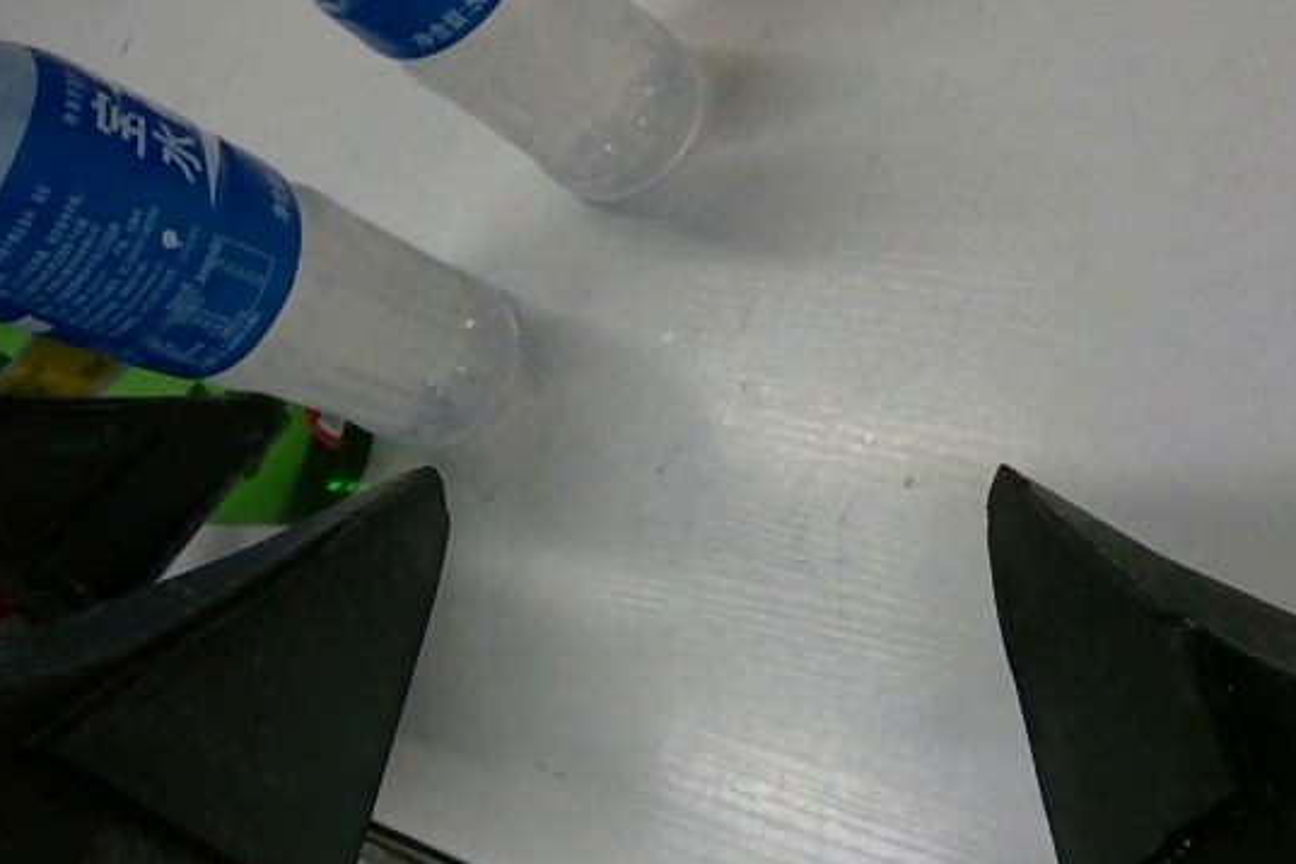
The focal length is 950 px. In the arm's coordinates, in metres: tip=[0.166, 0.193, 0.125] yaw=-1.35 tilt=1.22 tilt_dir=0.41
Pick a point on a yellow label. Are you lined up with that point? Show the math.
Yellow label: at (47, 368)
Going straight down, the gripper lands at: (934, 569)
Error right in the picture ≈ -0.210 m
Error up in the picture ≈ 0.052 m
Picture right, in the arm's axes = (cos(yaw), sin(yaw)) = (cos(-1.35), sin(-1.35)) = (0.219, -0.976)
Picture up, in the arm's axes = (-sin(yaw), cos(yaw)) = (0.976, 0.219)
Move = error right × picture right + error up × picture up = -0.210 × (0.219, -0.976) + 0.052 × (0.976, 0.219) = (0.005, 0.216) m
Goal = tip + move = (0.166, 0.193) + (0.005, 0.216) = (0.171, 0.409) m
Distance to move = √(0.005² + 0.216²) = 0.216 m
Lined up (within 0.02 m)? 0.216 ≥ 0.02, so no
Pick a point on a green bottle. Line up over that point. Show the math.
Green bottle: at (310, 469)
Going straight down, the gripper lands at: (934, 569)
Error right in the picture ≈ -0.224 m
Error up in the picture ≈ 0.043 m
Picture right, in the arm's axes = (cos(yaw), sin(yaw)) = (cos(-1.35), sin(-1.35)) = (0.219, -0.976)
Picture up, in the arm's axes = (-sin(yaw), cos(yaw)) = (0.976, 0.219)
Move = error right × picture right + error up × picture up = -0.224 × (0.219, -0.976) + 0.043 × (0.976, 0.219) = (-0.007, 0.228) m
Goal = tip + move = (0.166, 0.193) + (-0.007, 0.228) = (0.159, 0.421) m
Distance to move = √((-0.007)² + 0.228²) = 0.228 m
Lined up to begin with (within 0.02 m)? 0.228 ≥ 0.02, so no
